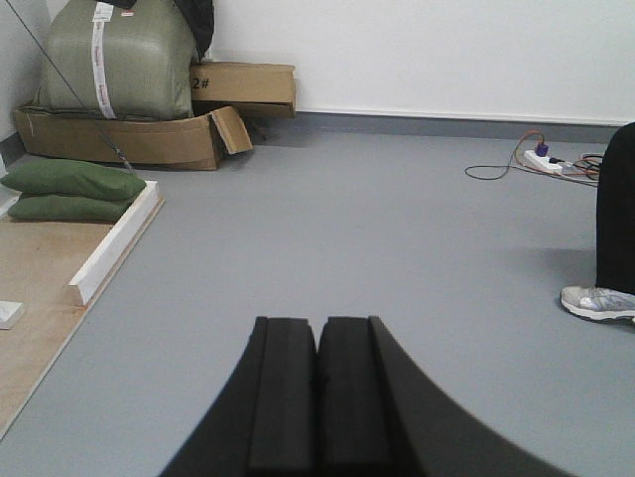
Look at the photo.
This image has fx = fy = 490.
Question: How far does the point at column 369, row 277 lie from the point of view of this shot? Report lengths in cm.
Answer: Approximately 161.7cm.

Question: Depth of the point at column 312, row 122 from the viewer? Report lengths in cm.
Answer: Approximately 269.0cm.

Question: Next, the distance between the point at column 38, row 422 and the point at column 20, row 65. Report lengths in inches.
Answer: Approximately 71.4in.

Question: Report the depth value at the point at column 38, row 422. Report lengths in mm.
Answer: Approximately 1130mm.

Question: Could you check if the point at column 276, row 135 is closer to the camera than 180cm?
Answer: No.

